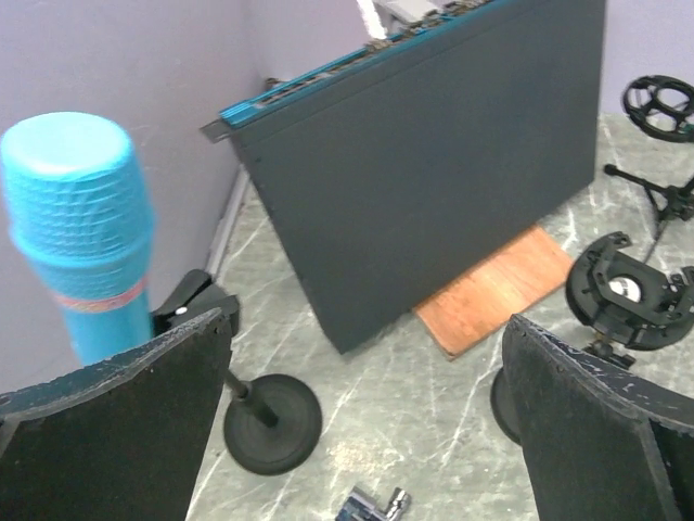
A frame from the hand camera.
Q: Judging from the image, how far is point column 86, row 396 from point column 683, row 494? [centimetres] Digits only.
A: 9.2
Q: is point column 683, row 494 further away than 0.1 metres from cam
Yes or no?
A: No
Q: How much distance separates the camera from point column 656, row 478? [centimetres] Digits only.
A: 6.2
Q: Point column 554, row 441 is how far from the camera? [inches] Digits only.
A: 3.9
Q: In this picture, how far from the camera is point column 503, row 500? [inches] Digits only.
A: 19.1
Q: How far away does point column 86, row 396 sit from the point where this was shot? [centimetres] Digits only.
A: 8.2
